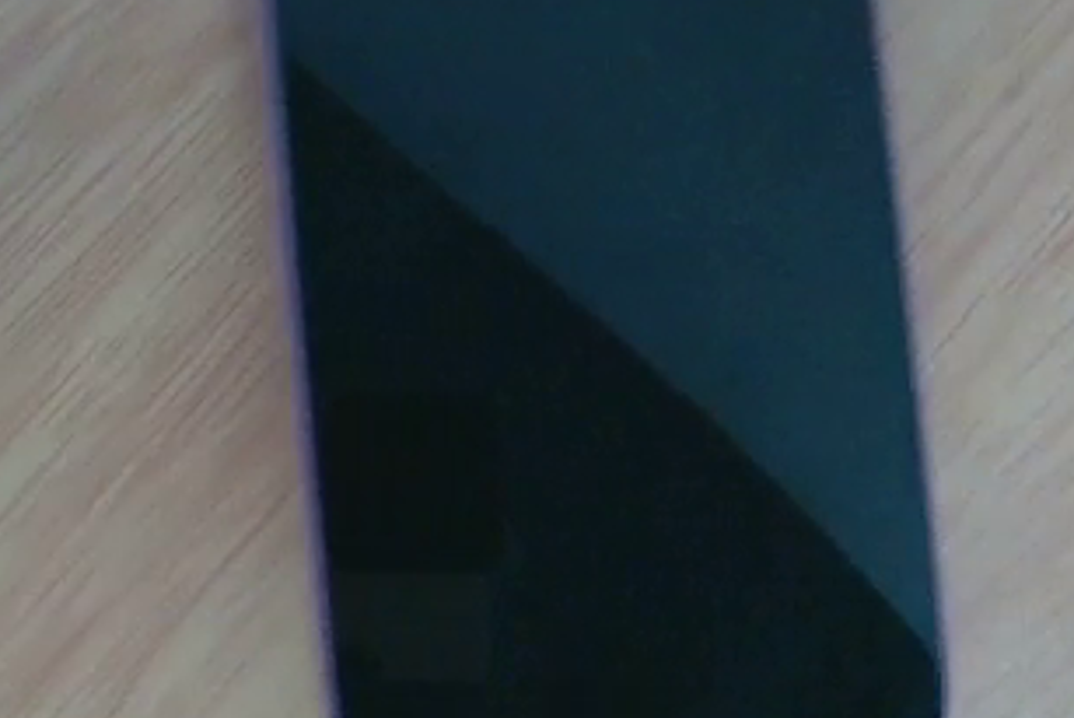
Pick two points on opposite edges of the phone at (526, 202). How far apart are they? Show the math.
True span: about 7.0 cm
Opposite edges: (292, 225), (891, 168)
Span in the image = sqrt((891 - 292)^2 + (225 - 168)^2) = 602 px
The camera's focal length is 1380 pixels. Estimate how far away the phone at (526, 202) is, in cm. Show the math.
Depth = focal length * true span / span in the image = 1380 * 7.0 / 602 = 16.0 cm
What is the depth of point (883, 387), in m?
0.159
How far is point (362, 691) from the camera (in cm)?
15.8
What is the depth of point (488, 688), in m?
0.157
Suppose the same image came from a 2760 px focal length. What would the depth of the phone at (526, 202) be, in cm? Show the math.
Depth = focal length * true span / span in the image = 2760 * 7.0 / 602 = 32.1 cm
